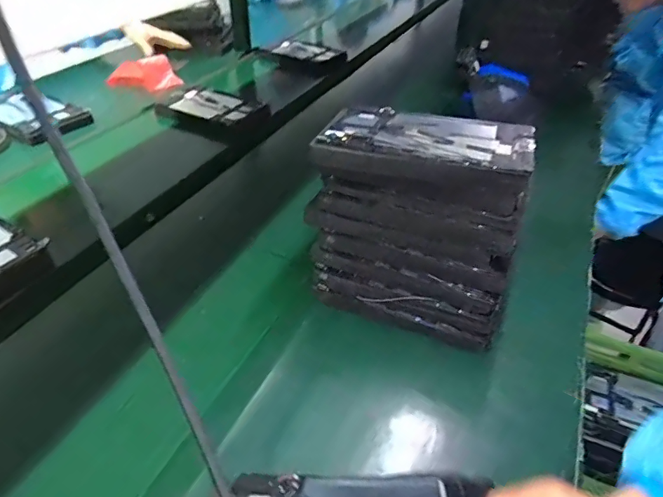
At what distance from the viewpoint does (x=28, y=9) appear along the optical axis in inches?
70.30

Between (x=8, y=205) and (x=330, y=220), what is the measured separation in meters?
1.02

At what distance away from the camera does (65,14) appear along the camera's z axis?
198.2cm

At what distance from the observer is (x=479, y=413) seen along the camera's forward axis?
533 millimetres

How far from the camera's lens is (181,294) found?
668mm

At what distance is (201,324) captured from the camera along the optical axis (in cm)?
67.2

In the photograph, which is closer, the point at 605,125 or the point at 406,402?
the point at 406,402

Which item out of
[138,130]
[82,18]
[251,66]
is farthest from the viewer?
[82,18]

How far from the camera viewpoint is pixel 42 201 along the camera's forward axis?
121.9cm

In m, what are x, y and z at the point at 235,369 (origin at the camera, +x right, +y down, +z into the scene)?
(-0.138, 0.174, 0.673)

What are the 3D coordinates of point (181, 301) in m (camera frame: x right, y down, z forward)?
(-0.214, 0.075, 0.670)

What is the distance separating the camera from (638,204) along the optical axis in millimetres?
861

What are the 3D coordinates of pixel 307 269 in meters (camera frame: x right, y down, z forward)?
(-0.033, 0.029, 0.653)

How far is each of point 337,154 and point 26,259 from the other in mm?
494

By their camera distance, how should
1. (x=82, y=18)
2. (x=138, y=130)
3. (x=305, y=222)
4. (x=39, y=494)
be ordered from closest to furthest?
(x=39, y=494)
(x=305, y=222)
(x=138, y=130)
(x=82, y=18)

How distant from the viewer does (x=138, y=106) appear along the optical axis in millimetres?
1206

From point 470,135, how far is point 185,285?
43.5 centimetres

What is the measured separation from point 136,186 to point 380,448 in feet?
3.30

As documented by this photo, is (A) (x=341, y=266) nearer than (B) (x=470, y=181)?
No

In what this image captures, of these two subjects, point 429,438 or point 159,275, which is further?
point 159,275

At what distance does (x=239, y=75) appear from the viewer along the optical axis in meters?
1.57

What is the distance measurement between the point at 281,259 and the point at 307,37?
180.3cm

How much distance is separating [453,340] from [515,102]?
72.7cm
